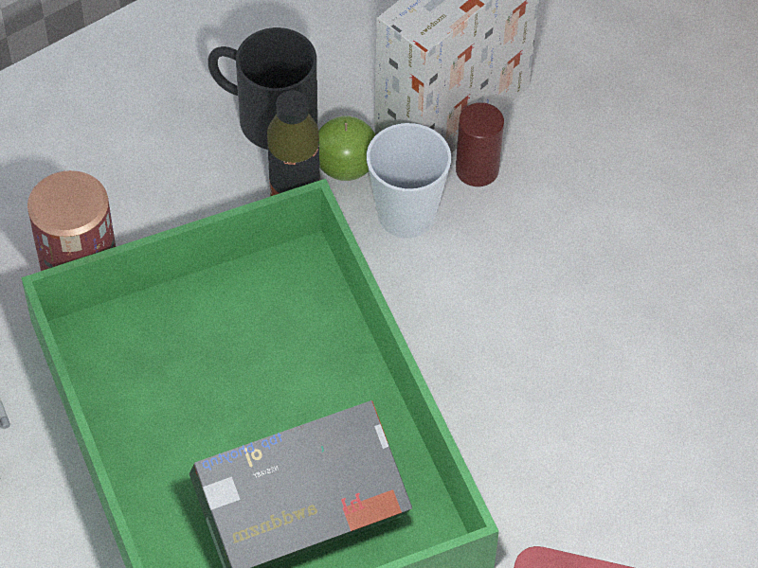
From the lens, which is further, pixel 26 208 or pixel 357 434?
pixel 26 208

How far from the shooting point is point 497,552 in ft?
6.323

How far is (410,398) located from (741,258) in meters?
0.368

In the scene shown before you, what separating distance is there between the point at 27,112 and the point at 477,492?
64.3cm

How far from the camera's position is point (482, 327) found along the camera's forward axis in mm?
2056

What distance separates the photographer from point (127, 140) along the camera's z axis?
7.119 feet

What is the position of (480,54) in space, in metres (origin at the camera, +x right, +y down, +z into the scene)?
(0.097, -0.219, 2.074)

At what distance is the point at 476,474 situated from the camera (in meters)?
1.970

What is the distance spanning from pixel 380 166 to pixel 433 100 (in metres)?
0.084

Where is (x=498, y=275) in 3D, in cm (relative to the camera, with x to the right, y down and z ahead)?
(11.5, -0.8, 208.8)

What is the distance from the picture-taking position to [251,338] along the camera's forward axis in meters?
2.042

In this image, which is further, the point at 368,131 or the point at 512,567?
the point at 368,131

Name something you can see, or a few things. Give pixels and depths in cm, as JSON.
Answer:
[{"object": "cylinder", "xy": [479, 144], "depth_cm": 208.5}, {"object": "box", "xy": [450, 60], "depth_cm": 203.0}]

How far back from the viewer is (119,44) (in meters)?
2.236

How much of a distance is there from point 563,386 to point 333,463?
261 mm

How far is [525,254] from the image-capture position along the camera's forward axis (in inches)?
82.75

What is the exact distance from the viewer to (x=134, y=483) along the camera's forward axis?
195.7cm

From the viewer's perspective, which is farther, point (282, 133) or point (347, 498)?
point (282, 133)
